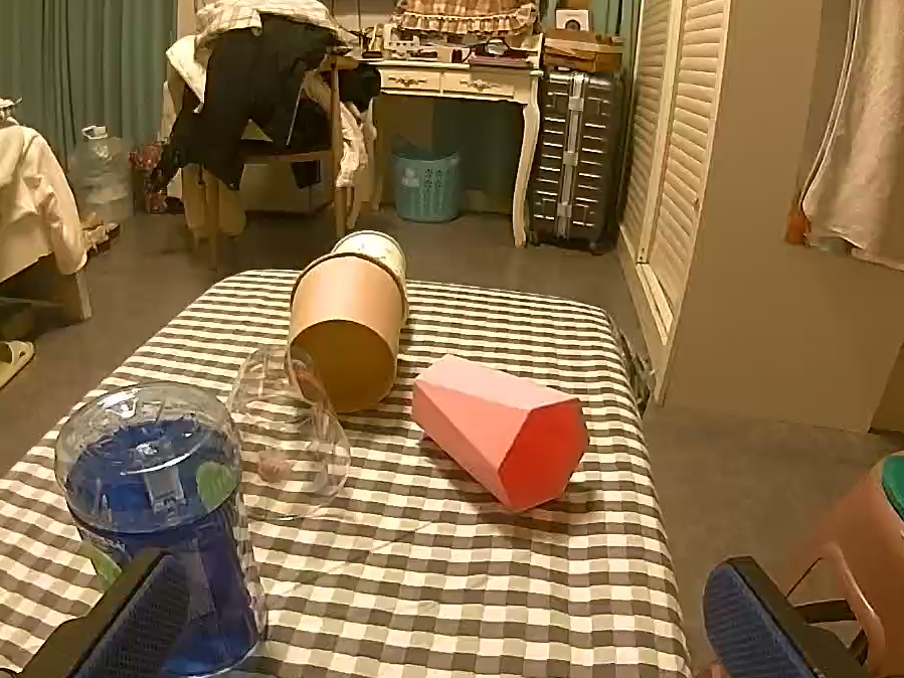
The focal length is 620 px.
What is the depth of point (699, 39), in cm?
145.2
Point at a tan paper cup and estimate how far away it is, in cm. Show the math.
Position in the image: (346, 321)
Endpoints: (289, 327), (398, 339)
Span in pixels = sqrt((398 - 289)^2 + (339 - 327)^2) = 110 px
Real span ≈ 7.1 cm
Depth = focal length * real span / span in pixels = 620 * 7.1 / 110 = 40.0 cm
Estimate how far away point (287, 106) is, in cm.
156.7
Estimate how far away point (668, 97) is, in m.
1.769
